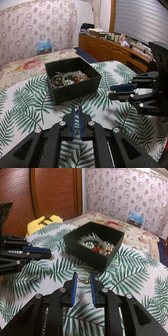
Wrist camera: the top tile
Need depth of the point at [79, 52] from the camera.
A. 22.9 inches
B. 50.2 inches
B. 50.2 inches
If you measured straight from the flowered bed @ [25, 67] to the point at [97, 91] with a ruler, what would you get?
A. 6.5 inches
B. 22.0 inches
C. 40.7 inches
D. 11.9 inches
C. 40.7 inches
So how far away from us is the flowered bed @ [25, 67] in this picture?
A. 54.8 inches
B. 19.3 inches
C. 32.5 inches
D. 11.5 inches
C. 32.5 inches
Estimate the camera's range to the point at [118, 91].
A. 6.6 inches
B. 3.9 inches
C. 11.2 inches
A. 6.6 inches
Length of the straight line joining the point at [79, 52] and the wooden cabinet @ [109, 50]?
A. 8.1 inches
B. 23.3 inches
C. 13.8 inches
B. 23.3 inches
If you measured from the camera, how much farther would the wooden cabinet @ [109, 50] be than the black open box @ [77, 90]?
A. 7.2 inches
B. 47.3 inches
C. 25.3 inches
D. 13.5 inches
B. 47.3 inches
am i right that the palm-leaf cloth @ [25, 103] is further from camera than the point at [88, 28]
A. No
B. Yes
A. No
